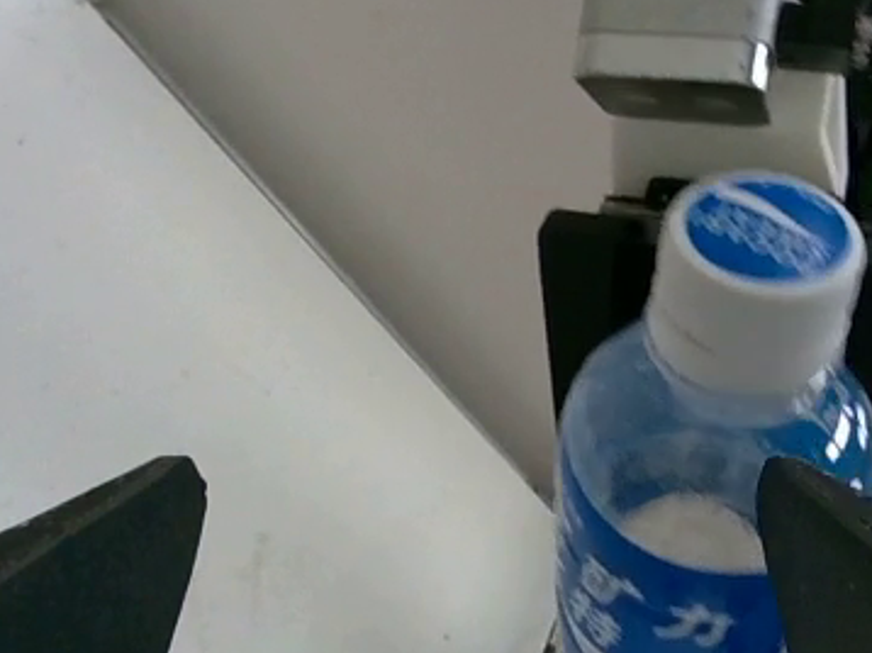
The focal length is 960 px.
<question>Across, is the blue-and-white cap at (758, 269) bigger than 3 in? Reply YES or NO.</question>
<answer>NO</answer>
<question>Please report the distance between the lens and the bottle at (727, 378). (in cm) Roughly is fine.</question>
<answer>Around 16 cm.</answer>
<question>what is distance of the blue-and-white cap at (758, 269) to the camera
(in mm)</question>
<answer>Its depth is about 155 mm.</answer>
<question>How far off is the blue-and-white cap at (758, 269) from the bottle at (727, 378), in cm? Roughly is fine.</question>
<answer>Around 2 cm, point to point.</answer>
